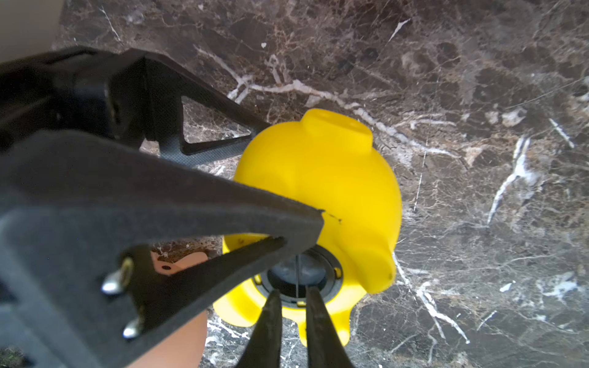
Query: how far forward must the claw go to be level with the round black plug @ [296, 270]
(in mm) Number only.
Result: 12
